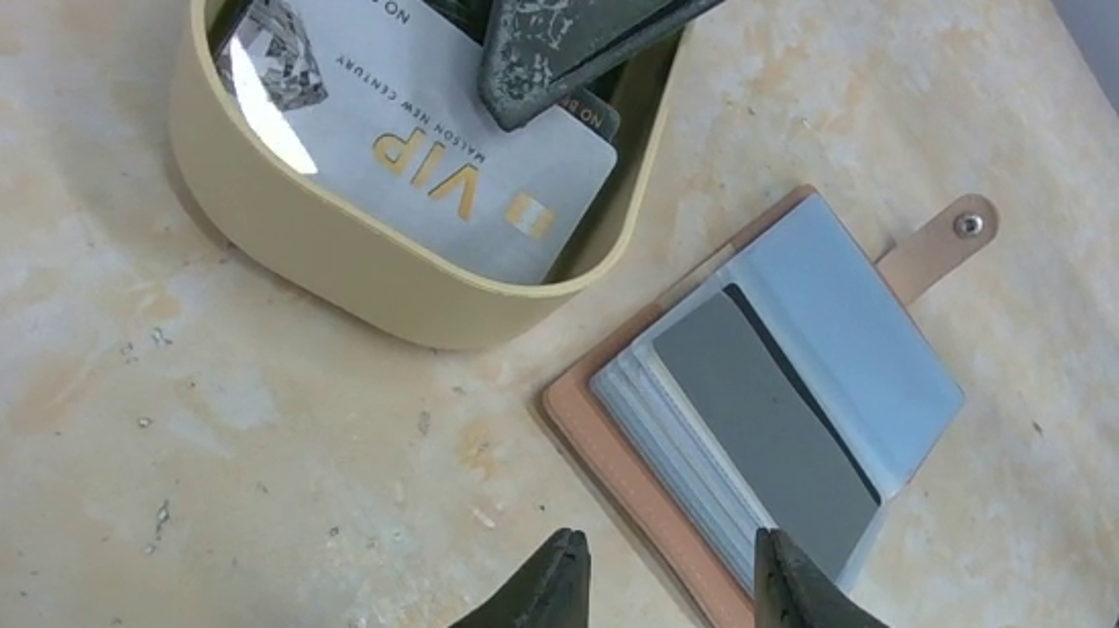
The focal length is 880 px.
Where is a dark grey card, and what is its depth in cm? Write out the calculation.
Position in the image: (722, 359)
Opposite edges: (691, 313), (851, 549)
Size in the image = √((851 - 691)² + (549 - 313)²) = 285 px
Real size ≈ 8.4 cm
Depth = focal length · real size / size in the image = 880 · 8.4 / 285 = 25.9 cm
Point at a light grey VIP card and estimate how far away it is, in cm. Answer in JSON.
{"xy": [345, 64], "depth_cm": 20.4}
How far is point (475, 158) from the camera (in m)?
0.218
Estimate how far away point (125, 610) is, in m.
0.166
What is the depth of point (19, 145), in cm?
17.9
